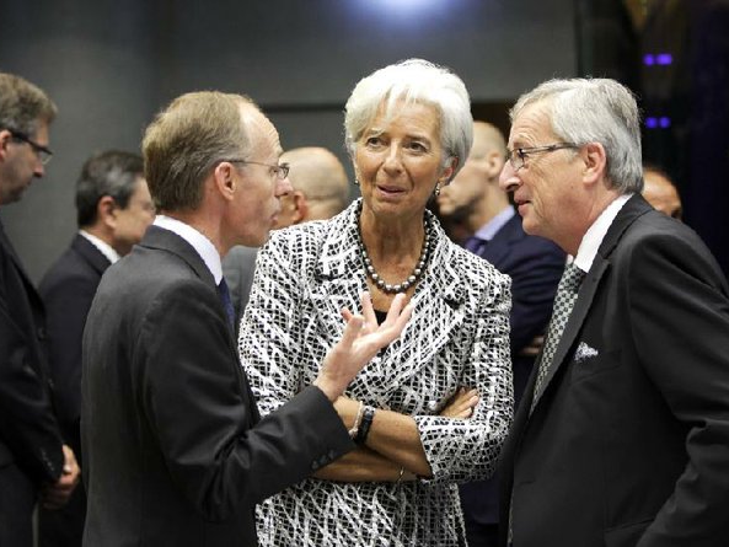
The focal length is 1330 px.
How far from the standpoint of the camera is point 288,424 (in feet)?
8.03

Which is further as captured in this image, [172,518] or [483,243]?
[483,243]

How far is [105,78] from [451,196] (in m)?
2.83

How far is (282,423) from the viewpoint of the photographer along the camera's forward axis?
245 cm

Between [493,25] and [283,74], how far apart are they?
1213mm

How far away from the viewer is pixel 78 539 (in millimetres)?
5115

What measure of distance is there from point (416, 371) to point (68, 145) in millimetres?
4454

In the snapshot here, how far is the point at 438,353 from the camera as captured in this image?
10.1 feet

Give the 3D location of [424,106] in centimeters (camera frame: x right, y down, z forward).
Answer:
(14, -40, 314)

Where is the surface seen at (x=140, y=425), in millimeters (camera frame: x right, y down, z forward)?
(-405, 276, 2406)

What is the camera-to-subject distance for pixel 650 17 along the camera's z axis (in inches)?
275

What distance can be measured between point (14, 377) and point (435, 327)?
63.0 inches

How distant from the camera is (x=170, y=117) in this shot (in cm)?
263

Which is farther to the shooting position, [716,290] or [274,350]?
[274,350]

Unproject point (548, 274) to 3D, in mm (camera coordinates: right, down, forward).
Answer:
(617, 4, 4432)

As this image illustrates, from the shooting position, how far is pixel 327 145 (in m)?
7.58

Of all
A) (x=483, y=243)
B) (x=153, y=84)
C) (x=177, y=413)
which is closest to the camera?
(x=177, y=413)

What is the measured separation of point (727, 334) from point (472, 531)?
1.78 metres

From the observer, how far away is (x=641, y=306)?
255 cm

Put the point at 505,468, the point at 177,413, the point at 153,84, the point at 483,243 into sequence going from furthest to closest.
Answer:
the point at 153,84
the point at 483,243
the point at 505,468
the point at 177,413

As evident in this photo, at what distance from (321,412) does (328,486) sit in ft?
1.78

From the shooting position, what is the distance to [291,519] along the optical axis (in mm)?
2980

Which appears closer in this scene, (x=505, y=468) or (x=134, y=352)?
(x=134, y=352)
